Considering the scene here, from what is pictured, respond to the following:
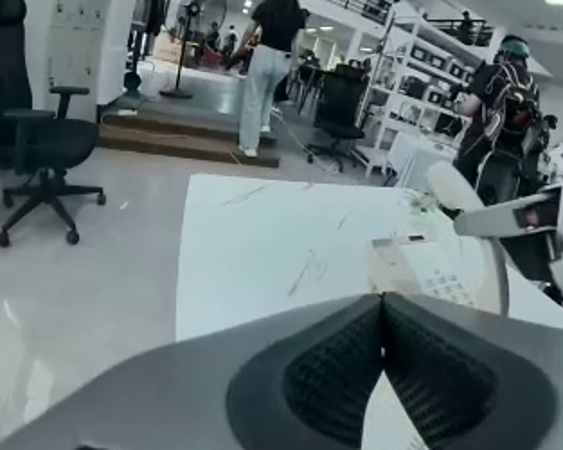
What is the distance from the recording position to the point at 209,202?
60.4 cm

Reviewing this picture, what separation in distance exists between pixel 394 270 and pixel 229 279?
0.251 m

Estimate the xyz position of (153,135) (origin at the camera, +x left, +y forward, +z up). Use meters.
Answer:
(1.249, 2.577, 0.785)

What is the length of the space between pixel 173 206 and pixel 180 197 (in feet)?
0.400

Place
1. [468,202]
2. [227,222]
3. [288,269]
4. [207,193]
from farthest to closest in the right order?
1. [207,193]
2. [227,222]
3. [288,269]
4. [468,202]

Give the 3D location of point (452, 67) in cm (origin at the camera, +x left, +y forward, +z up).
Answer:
(-204.6, 255.4, 198.6)

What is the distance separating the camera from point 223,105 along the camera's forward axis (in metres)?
3.479

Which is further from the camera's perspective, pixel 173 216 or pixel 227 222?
pixel 173 216

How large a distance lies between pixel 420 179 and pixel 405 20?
6.575 ft

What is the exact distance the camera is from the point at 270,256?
1.624ft

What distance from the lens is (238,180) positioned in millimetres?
705

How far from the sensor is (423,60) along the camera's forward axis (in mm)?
2426

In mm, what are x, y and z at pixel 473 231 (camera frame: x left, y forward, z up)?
(-189, 228, -14)

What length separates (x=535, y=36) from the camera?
2341 mm

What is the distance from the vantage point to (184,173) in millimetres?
2361

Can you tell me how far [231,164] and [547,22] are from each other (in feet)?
15.904

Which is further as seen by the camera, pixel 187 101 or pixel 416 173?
pixel 187 101

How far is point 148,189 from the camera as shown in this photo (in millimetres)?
2062

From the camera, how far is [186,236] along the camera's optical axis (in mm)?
500

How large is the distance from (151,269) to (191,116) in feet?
6.400

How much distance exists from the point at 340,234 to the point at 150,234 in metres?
1.443

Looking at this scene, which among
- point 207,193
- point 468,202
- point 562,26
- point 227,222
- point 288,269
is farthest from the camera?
point 562,26
